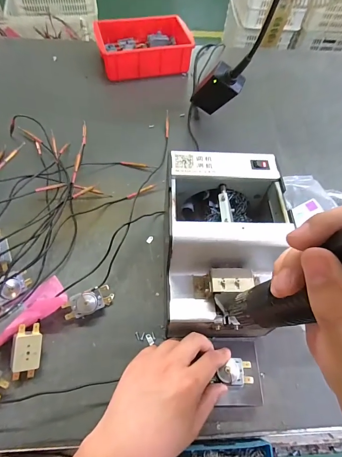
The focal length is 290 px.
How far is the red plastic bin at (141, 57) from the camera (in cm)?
65.0
